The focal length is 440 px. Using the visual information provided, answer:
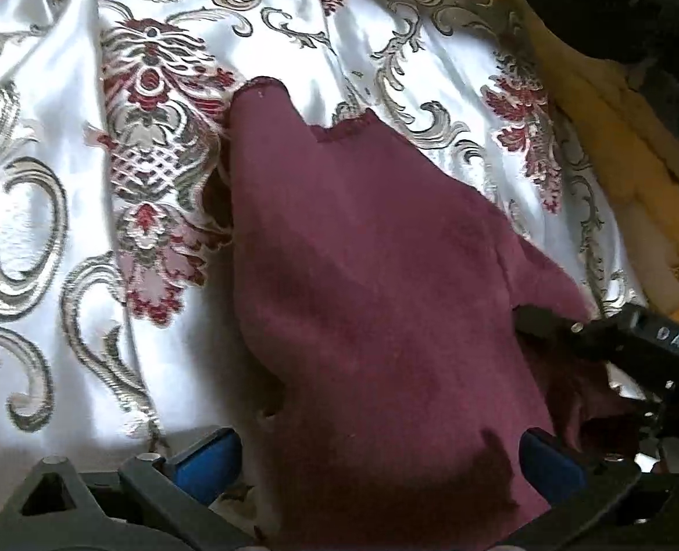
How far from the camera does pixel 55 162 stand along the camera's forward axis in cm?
15.3

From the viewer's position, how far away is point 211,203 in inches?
8.08

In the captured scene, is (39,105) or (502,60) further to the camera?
(502,60)

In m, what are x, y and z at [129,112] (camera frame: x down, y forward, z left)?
(-0.081, 0.183, 0.102)

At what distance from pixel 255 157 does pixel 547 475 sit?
0.170 m

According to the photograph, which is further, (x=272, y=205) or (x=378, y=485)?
(x=272, y=205)

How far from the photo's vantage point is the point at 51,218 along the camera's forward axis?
0.475 feet

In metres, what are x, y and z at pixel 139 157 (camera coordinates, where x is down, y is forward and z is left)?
(-0.057, 0.183, 0.093)

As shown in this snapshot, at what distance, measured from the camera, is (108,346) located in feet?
0.465

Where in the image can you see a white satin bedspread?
(27, 217)

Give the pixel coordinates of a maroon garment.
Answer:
(375, 275)

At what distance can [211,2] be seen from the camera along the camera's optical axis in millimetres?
282

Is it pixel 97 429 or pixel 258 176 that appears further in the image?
pixel 258 176

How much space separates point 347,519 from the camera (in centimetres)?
13.3

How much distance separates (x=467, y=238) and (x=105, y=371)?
18.0cm

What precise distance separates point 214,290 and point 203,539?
139 millimetres

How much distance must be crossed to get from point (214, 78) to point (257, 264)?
127mm

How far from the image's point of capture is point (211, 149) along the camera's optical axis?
0.682 feet

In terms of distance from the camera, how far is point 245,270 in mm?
165
